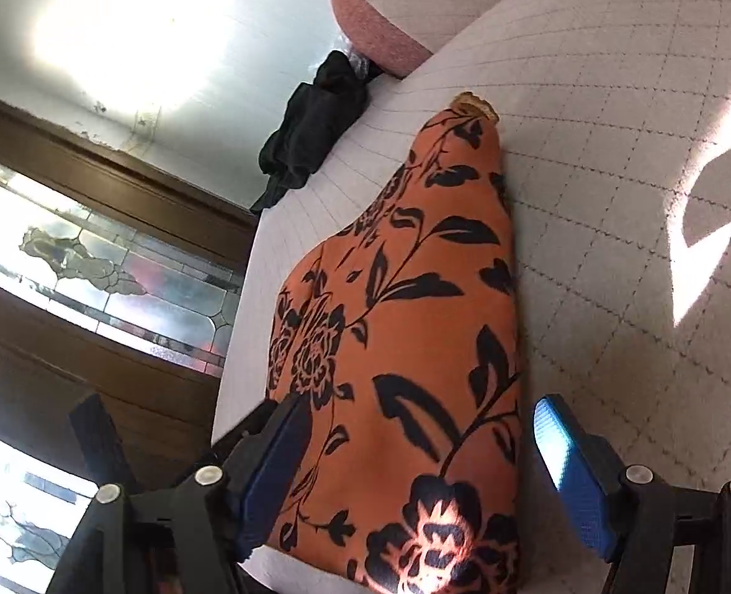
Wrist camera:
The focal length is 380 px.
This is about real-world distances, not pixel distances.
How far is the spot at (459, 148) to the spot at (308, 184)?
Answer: approximately 518 mm
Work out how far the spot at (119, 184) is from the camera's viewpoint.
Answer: approximately 1039 mm
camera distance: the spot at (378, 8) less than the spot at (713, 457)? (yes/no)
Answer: no
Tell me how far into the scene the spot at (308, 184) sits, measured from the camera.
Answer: approximately 673 mm
